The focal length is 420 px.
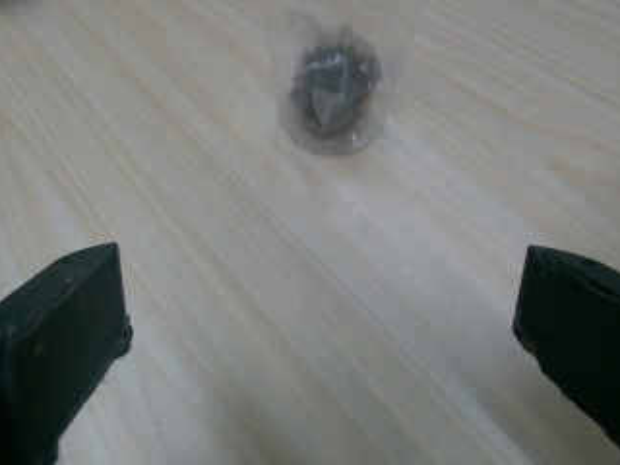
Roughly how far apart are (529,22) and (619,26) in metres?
0.04

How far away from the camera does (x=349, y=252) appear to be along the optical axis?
0.537 feet

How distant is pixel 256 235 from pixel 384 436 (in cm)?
8.4

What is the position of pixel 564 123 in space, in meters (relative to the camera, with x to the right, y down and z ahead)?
(0.115, -0.050, 0.198)

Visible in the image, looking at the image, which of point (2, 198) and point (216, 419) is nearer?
point (216, 419)

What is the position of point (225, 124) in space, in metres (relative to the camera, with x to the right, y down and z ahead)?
(-0.040, -0.051, 0.196)

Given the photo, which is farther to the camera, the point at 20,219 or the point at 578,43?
the point at 578,43

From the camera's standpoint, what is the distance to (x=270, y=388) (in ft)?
0.46

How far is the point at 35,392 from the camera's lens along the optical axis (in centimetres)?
5.8

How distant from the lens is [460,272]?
0.16 metres

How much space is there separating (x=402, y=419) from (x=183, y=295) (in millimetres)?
86

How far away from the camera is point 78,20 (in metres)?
0.23

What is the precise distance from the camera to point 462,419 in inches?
5.35

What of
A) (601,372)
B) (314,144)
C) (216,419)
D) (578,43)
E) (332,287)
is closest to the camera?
(601,372)

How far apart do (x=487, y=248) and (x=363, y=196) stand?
52 mm

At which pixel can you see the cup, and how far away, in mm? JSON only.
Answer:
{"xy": [334, 90], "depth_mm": 157}

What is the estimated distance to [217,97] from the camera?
0.20 meters

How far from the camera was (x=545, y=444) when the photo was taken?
13.3cm
